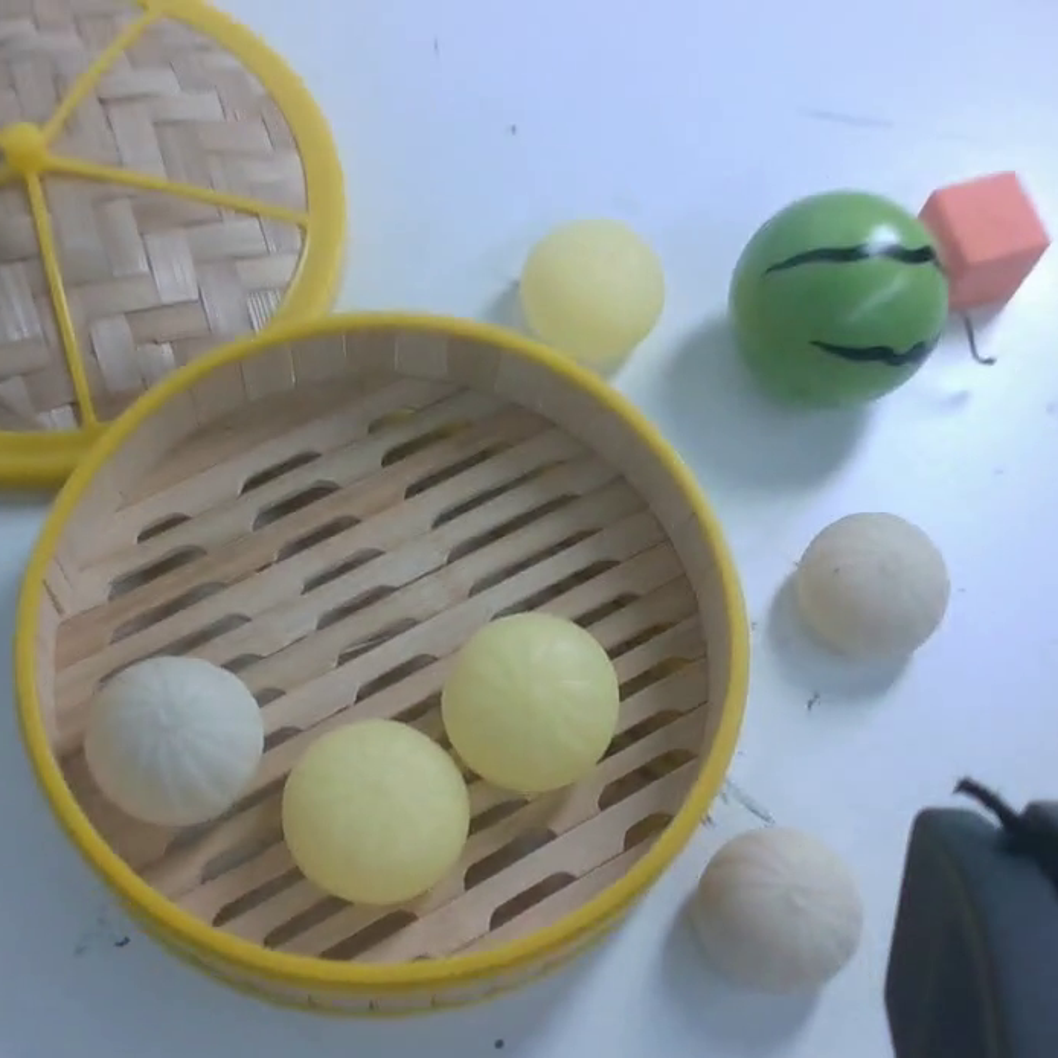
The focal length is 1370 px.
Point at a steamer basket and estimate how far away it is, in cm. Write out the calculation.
Location: (28, 673)
Edge pixels: (102, 881), (665, 440)
Size in the image = sqrt((665 - 102)**2 + (881 - 440)**2) = 715 px
True size ~ 21.8 cm
Depth = focal length * true size / size in the image = 1370 * 21.8 / 715 = 41.8 cm
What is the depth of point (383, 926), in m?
0.418
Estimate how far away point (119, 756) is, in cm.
39.7
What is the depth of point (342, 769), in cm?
40.2
